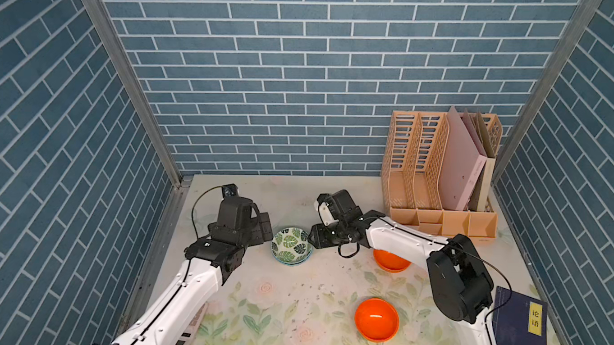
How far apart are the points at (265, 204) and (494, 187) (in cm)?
87.2
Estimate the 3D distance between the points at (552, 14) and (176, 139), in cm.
115.5
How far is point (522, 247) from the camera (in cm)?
110.0
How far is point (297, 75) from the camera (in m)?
0.964
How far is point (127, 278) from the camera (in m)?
0.964
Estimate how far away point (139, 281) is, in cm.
101.7
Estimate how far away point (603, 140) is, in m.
0.787
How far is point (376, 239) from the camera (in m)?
0.707
